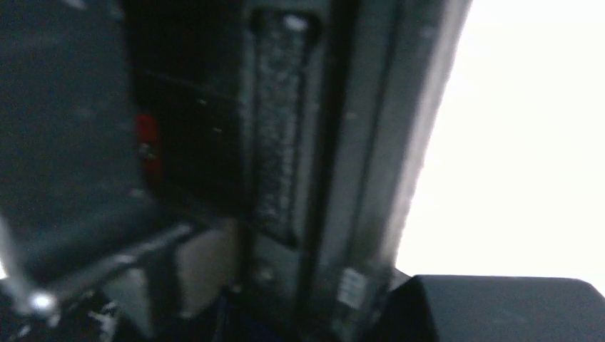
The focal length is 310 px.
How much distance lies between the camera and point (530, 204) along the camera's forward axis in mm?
153

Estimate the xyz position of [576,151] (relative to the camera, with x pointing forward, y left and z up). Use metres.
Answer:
(0.146, -0.131, 0.010)

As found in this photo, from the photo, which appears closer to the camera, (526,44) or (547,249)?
(526,44)

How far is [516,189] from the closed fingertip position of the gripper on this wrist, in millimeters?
110

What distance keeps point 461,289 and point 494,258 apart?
15.5 cm

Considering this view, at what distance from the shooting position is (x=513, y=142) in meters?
0.144

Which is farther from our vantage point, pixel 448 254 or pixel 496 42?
pixel 448 254

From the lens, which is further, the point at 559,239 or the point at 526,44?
the point at 559,239

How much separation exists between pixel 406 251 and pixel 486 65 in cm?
9.6

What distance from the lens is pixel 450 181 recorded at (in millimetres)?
149

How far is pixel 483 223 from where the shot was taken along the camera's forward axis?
0.509 ft

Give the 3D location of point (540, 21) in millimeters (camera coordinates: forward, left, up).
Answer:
(130, -102, 65)

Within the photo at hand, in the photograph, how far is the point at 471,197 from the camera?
0.152 meters

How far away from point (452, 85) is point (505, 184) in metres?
0.056

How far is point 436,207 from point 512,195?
3.8 centimetres

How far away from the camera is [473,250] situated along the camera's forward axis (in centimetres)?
15.9

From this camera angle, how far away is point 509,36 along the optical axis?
0.433 ft

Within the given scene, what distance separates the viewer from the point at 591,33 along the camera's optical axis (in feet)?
0.434

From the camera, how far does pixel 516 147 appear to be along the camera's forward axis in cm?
14.5

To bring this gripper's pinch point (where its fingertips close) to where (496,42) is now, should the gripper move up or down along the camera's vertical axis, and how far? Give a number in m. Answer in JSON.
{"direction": "up", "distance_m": 0.077}

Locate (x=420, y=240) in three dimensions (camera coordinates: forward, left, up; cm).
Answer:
(15.8, -6.1, -3.5)

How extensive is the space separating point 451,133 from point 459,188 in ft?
0.092

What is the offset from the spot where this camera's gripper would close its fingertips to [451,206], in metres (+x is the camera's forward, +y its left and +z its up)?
(0.004, -0.078, 0.004)
